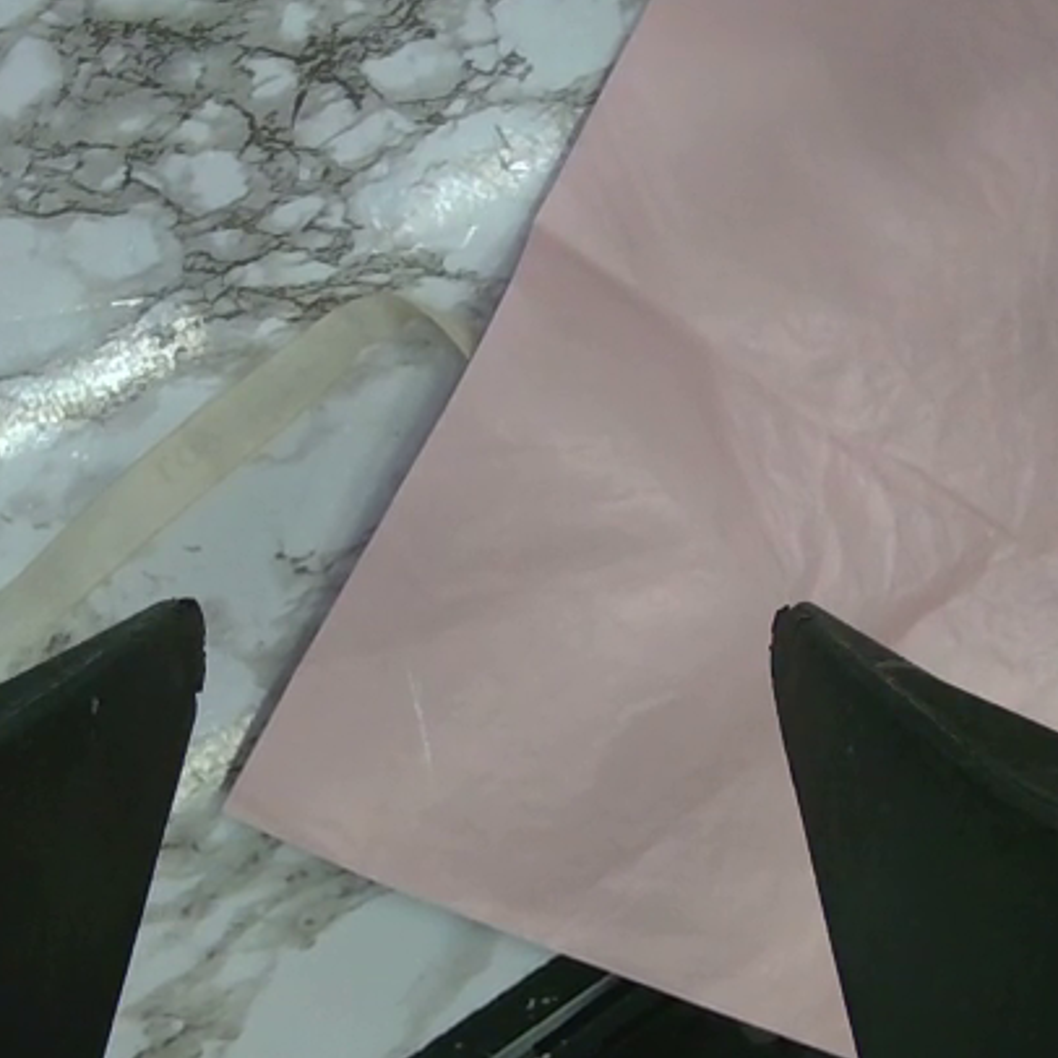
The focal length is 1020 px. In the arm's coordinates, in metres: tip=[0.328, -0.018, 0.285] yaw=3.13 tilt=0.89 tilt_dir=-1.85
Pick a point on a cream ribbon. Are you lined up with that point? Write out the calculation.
Cream ribbon: at (233, 431)
Where the gripper would land if lowered vertically: (298, 524)
Error right in the picture ~ -0.025 m
Error up in the picture ~ 0.036 m
Picture right, in the arm's axes = (cos(yaw), sin(yaw)) = (cos(3.13), sin(3.13)) = (-1.000, 0.012)
Picture up, in the arm's axes = (-sin(yaw), cos(yaw)) = (-0.012, -1.000)
Move = error right * picture right + error up * picture up = -0.025 * (-1.000, 0.012) + 0.036 * (-0.012, -1.000) = (0.025, -0.036) m
Goal = tip + move = (0.328, -0.018) + (0.025, -0.036) = (0.353, -0.054) m
Distance to move = sqrt(0.025**2 + (-0.036)**2) = 0.044 m
Lined up (within 0.02 m)? 0.044 >= 0.02, so no
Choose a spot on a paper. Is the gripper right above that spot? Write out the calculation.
Paper: at (926, 314)
Where the gripper would land if lowered vertically: (298, 524)
Error right in the picture ~ 0.297 m
Error up in the picture ~ 0.096 m
Picture right, in the arm's axes = (cos(yaw), sin(yaw)) = (cos(3.13), sin(3.13)) = (-1.000, 0.012)
Picture up, in the arm's axes = (-sin(yaw), cos(yaw)) = (-0.012, -1.000)
Move = error right * picture right + error up * picture up = 0.297 * (-1.000, 0.012) + 0.096 * (-0.012, -1.000) = (-0.298, -0.092) m
Goal = tip + move = (0.328, -0.018) + (-0.298, -0.092) = (0.030, -0.110) m
Distance to move = sqrt((-0.298)**2 + (-0.092)**2) = 0.312 m
Lined up (within 0.02 m)? 0.312 >= 0.02, so no
